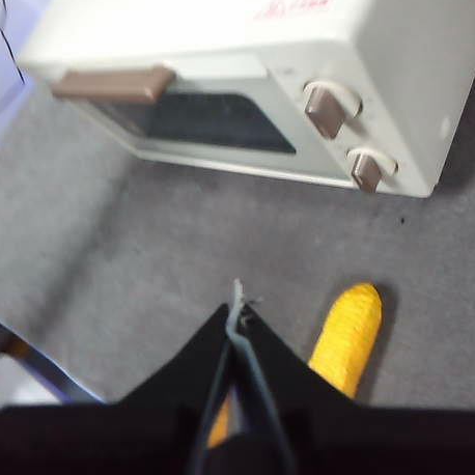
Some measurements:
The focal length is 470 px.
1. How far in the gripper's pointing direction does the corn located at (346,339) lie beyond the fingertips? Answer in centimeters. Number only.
16.9
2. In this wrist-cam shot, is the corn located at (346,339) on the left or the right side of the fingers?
right
